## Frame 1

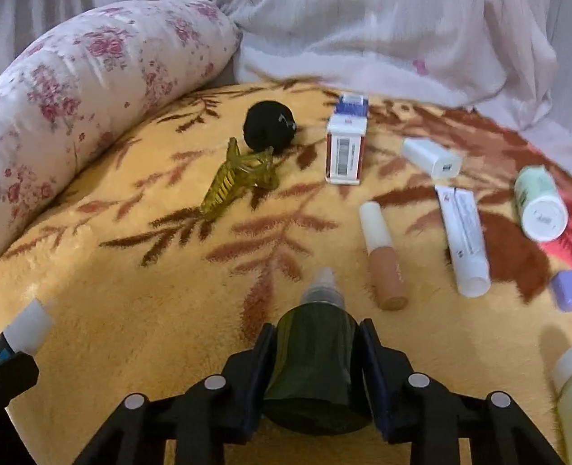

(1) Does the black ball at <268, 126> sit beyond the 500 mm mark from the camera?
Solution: no
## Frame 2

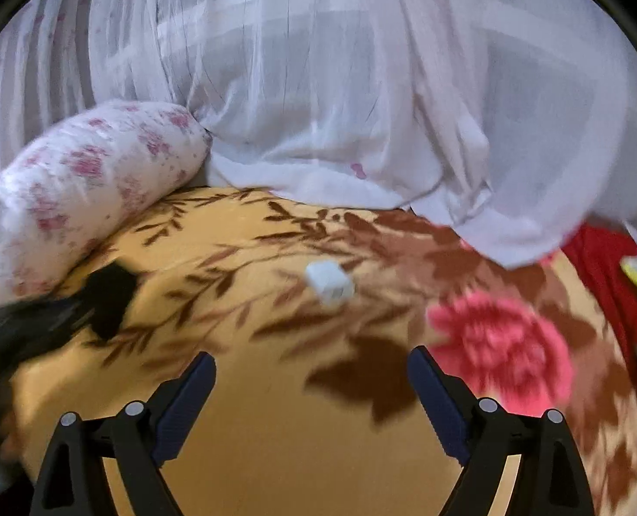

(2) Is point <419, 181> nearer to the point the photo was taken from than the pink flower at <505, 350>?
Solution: no
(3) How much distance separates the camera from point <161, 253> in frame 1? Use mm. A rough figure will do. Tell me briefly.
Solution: I'd say 188 mm.
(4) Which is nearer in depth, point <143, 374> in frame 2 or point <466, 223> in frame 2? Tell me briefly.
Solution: That would be point <143, 374> in frame 2.
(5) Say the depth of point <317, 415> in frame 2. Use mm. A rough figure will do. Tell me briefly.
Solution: About 185 mm from the camera.
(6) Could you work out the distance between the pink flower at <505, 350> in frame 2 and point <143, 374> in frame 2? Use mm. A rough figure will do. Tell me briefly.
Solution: Around 370 mm.
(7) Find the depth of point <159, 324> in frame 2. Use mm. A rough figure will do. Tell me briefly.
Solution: Point <159, 324> in frame 2 sits about 255 mm away.
